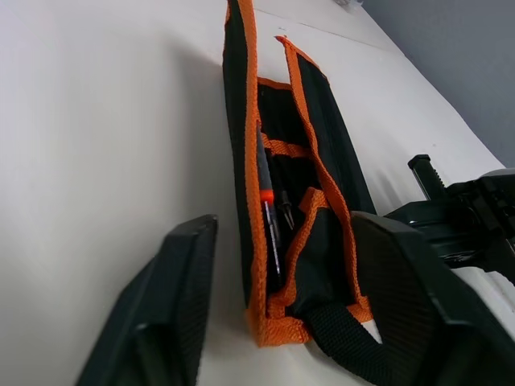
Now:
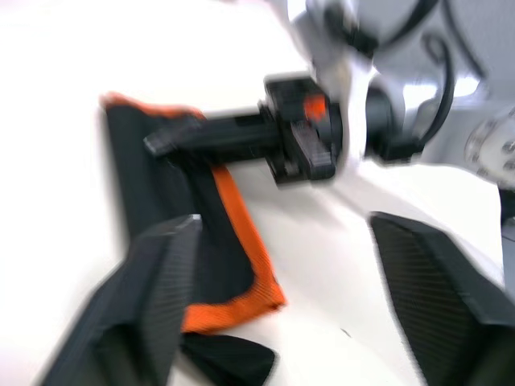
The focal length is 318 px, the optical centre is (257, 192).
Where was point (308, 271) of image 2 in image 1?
hidden
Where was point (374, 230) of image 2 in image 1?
on the gripper
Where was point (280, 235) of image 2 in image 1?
hidden
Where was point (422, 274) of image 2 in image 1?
on the gripper
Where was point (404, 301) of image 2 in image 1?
on the gripper
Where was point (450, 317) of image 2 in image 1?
on the gripper
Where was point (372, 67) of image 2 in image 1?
out of view
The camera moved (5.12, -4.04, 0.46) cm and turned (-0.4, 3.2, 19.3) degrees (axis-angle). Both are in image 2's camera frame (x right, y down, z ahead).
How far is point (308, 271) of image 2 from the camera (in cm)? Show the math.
Same point in image 1: hidden, so can't triangulate
Estimated depth ≈ 20.5 cm
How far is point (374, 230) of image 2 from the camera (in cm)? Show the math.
Same point in image 1: it moves with the camera, so can't triangulate
Estimated depth ≈ 9.5 cm
